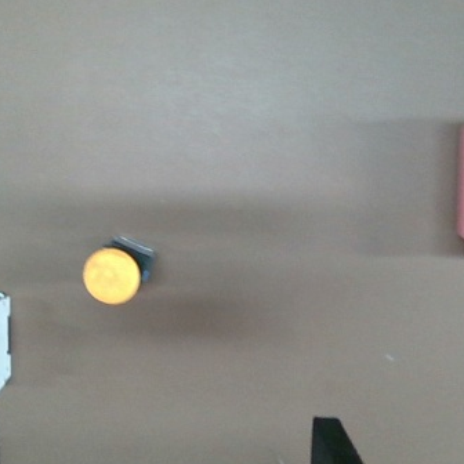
**Question:** Where would you grab the yellow button at <111, 275>, its left or right side, to pull it in toward the middle of the image?
**Answer:** Right

**Question:** Reading the photo right to left like a line of Arabic text, do you come to the yellow button at <111, 275> before or after the photo's centre?
**Answer:** After

